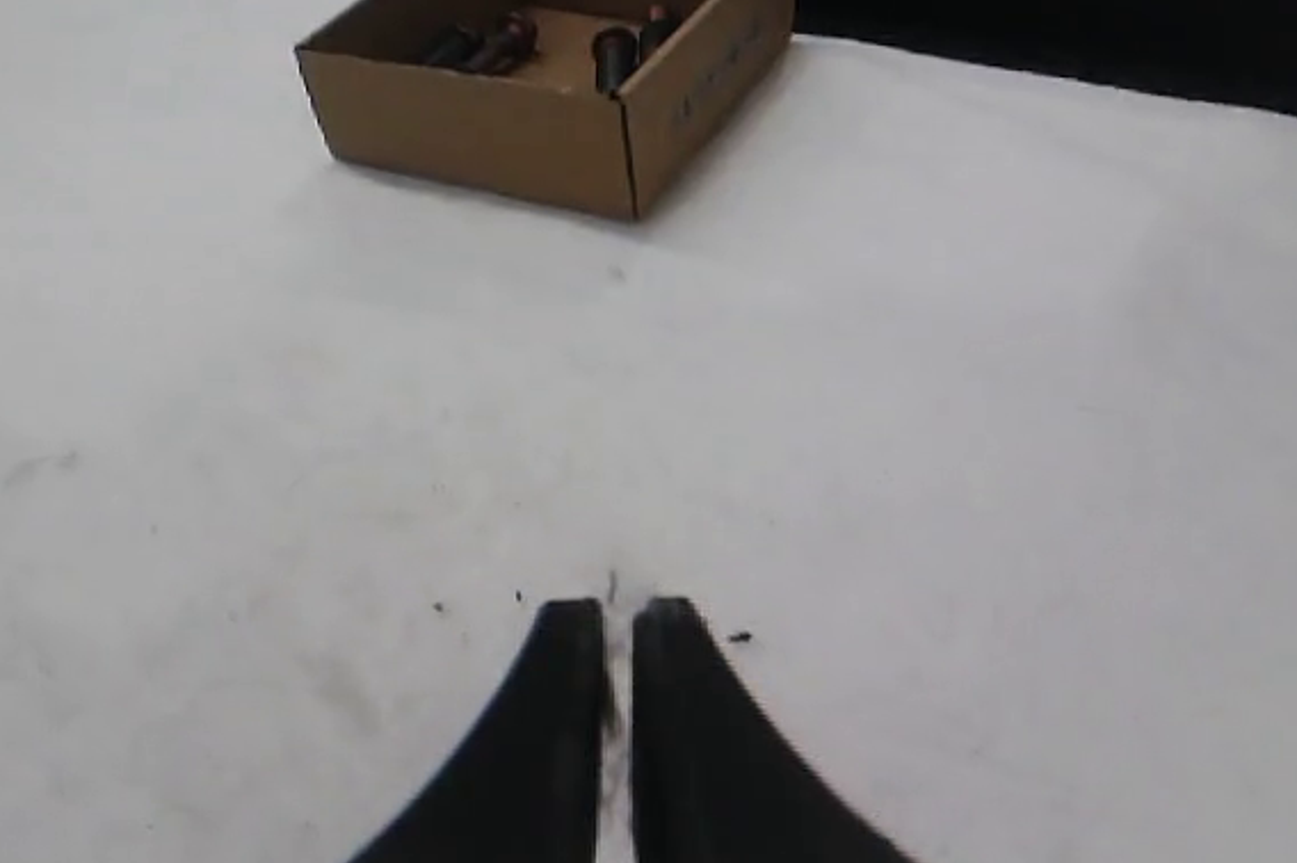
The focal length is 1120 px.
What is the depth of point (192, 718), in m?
0.28
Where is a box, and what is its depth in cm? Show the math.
Position in the image: (478, 126)
Endpoints: (307, 40), (765, 78)
Apparent span = sqrt((765 - 307)**2 + (78 - 40)**2) = 460 px
Real span ~ 18.3 cm
Distance = focal length * real span / apparent span = 1120 * 18.3 / 460 = 44.6 cm
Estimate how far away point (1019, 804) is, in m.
0.24
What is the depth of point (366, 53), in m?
0.46
